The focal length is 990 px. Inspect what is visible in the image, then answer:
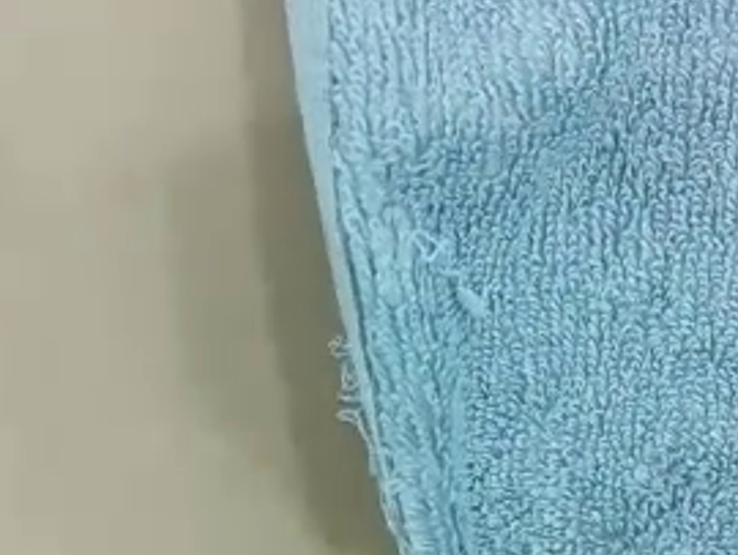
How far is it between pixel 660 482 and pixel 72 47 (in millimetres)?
100

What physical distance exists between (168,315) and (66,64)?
0.125ft

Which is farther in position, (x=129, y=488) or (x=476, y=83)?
(x=129, y=488)

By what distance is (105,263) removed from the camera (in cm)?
13.7

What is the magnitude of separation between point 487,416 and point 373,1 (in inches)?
2.18

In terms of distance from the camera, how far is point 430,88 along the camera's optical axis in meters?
0.12

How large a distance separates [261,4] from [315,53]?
0.036 ft

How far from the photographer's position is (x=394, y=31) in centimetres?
12.0

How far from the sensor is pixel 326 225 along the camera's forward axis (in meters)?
0.13

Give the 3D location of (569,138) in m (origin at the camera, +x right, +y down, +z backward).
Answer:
(0.025, -0.018, -0.122)

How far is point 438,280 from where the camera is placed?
0.13 metres

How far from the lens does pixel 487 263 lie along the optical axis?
125mm

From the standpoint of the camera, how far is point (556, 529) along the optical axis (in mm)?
131

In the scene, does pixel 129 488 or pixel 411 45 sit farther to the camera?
pixel 129 488

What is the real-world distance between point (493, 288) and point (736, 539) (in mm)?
51

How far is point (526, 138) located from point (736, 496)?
57mm

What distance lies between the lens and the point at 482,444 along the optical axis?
12.9 cm

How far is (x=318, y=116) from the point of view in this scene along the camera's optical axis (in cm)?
12.6

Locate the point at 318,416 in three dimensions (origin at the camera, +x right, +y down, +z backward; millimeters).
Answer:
(-7, 20, -142)

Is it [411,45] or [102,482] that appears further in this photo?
[102,482]

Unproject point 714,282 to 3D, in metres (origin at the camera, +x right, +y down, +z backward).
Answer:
(0.045, 0.000, -0.125)
